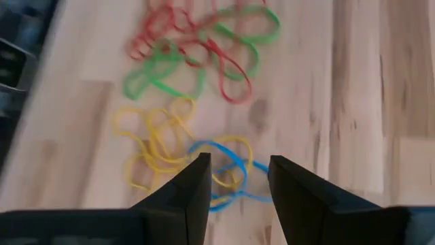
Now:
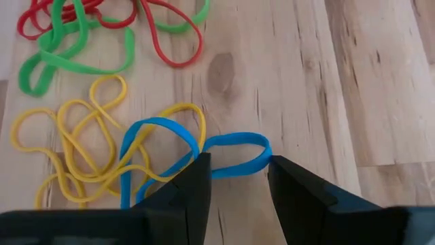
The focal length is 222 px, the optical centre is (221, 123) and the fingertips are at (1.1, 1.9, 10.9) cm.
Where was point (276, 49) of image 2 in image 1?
[295, 105]
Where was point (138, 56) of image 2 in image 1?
[206, 88]
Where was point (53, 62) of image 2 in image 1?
[147, 78]
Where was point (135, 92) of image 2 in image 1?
[201, 112]
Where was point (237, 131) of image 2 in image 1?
[262, 152]
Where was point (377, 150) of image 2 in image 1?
[342, 179]
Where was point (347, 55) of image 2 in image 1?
[337, 119]
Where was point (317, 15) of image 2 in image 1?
[324, 89]
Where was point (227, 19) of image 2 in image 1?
[268, 79]
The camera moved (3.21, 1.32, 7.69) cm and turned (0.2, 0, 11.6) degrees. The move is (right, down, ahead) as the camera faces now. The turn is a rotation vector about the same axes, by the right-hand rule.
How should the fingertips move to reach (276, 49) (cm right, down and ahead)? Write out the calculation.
Same point in image 1: (295, 105)
Lens distortion: small
With the camera's turn undone = (295, 105) rotated by (-0.2, 0, -11.6) degrees = (290, 91)
Shift in y = 91 − 49 = 42 px
Pixels from centre = 91 − 123 = -32 px
Depth = (focal length × move down − pixels from centre × move ahead) ÷ shift = (222 × 1.32 − (-32) × 7.69) ÷ 42 = (293.04 − (-246.08)) ÷ 42 = 539.12 ÷ 42 = 12.8 cm
Right of the camera = (x − centre x) × depth ÷ focal length = (276 − 221) × 12.8 ÷ 222 = 3.2 cm
Down from the camera = (y − centre y) × depth ÷ focal length = (49 − 123) × 12.8 ÷ 222 = -4.3 cm
From the fingertips = (right, down, depth) − fingertips = (3.2, -4.3, 12.8) − (1.1, 1.9, 10.9) = (2.1, -6.2, 1.9) cm
Between the fingers? no
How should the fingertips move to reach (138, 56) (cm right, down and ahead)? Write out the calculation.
Same point in image 1: (206, 88)
Lens distortion: small
With the camera's turn undone = (206, 88) rotated by (-0.2, 0, -11.6) degrees = (199, 93)
Shift in x = 199 − 138 = 61 px
Pixels from centre = 199 − 221 = -22 px
Depth = (focal length × move right − pixels from centre × move ahead) ÷ shift = (222 × 3.21 − (-22) × 7.69) ÷ 61 = (712.62 − (-169.18)) ÷ 61 = 881.8 ÷ 61 = 14.5 cm
Right of the camera = (x − centre x) × depth ÷ focal length = (138 − 221) × 14.5 ÷ 222 = -5.4 cm
Down from the camera = (y − centre y) × depth ÷ focal length = (56 − 123) × 14.5 ÷ 222 = -4.4 cm
From the fingertips = (right, down, depth) − fingertips = (-5.4, -4.4, 14.5) − (1.1, 1.9, 10.9) = (-6.5, -6.3, 3.6) cm
Between the fingers? no
